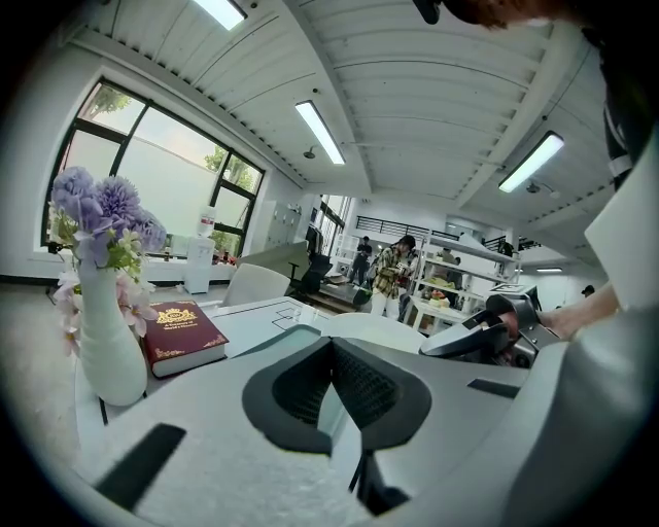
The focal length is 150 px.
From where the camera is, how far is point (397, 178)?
2.776 metres

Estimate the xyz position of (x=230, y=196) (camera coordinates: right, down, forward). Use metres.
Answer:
(-1.993, -1.313, 2.663)

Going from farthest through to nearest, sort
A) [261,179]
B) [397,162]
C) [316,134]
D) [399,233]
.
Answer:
[399,233]
[261,179]
[397,162]
[316,134]

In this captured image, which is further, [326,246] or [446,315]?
[326,246]

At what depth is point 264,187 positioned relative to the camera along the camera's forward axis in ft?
10.104

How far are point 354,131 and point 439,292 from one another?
2381 mm

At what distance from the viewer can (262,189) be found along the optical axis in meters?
3.094

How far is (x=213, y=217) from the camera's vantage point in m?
1.955

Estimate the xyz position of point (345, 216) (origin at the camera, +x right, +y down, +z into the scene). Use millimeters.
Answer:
(495, -1456, 4889)

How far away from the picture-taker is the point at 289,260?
3259mm

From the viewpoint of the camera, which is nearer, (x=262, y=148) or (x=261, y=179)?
(x=262, y=148)

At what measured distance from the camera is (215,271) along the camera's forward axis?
2.447m

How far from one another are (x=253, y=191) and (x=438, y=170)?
144.43 inches

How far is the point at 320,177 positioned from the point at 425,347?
4.164 metres

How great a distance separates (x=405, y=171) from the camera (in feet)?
8.126

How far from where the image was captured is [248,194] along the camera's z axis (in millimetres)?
2993

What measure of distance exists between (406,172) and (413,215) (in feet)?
9.149

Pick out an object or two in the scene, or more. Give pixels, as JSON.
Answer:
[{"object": "plate", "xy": [372, 327]}]
